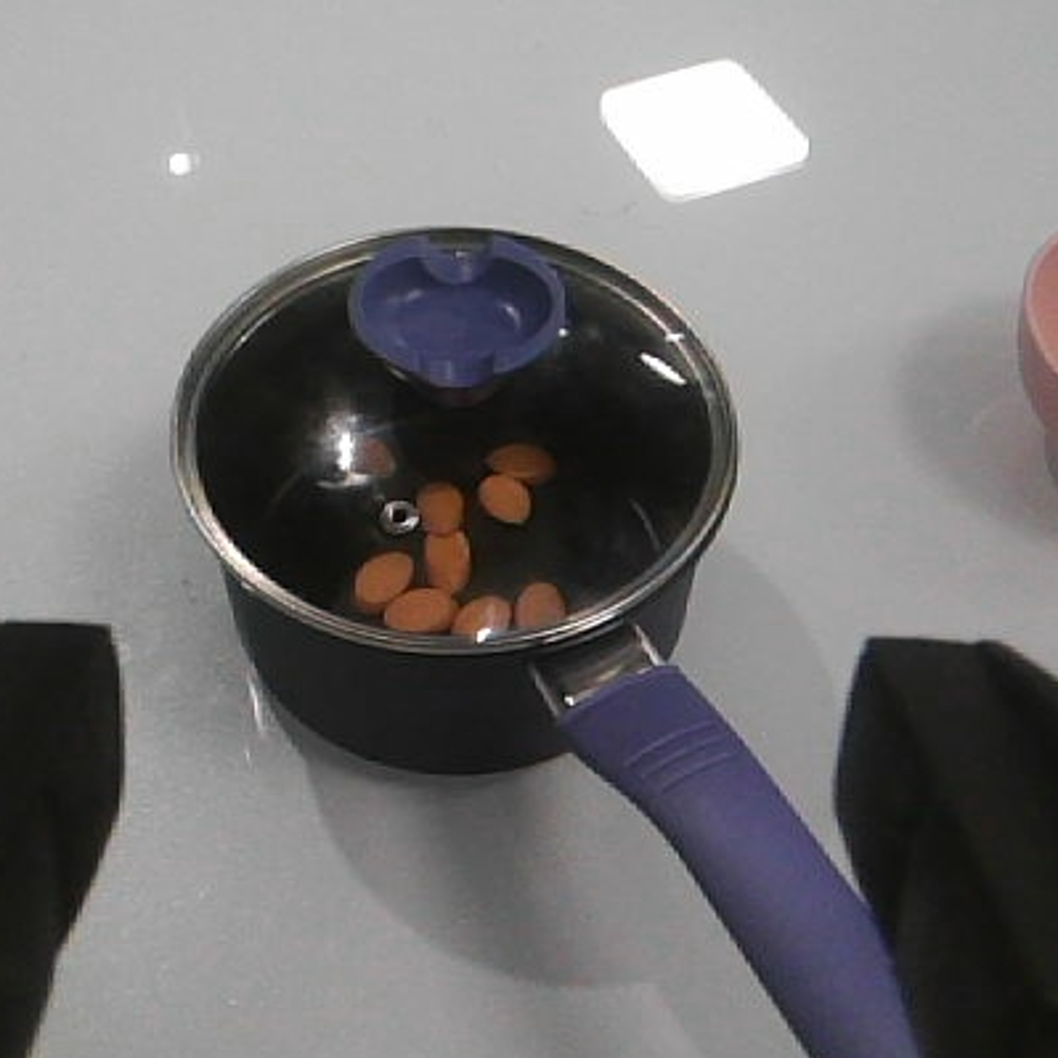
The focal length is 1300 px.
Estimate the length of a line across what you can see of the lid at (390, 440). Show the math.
Actual size ≈ 16.6 cm
Edge pixels: (176, 440), (733, 440)
Size in the image = 733 - 176 = 557 px
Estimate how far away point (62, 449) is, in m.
0.50
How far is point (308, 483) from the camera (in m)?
0.47
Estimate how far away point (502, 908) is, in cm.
38.5
